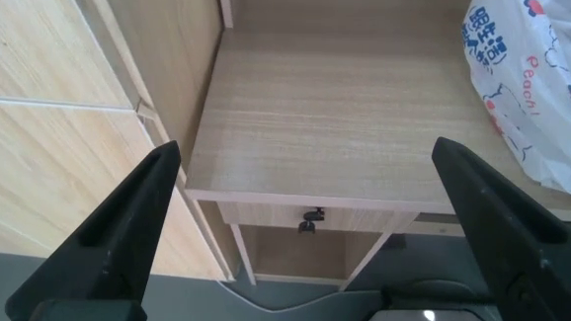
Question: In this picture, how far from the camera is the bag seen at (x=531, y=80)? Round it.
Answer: The range from the camera to the bag seen at (x=531, y=80) is 36cm.

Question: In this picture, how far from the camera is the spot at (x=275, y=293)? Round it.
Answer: The range from the camera to the spot at (x=275, y=293) is 90cm.

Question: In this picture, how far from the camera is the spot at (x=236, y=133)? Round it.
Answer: The range from the camera to the spot at (x=236, y=133) is 41cm.

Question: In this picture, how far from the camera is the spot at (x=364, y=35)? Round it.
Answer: The range from the camera to the spot at (x=364, y=35) is 53cm.

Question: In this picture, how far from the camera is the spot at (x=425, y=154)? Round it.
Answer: The range from the camera to the spot at (x=425, y=154) is 40cm.

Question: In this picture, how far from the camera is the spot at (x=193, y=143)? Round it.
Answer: The range from the camera to the spot at (x=193, y=143) is 43cm.

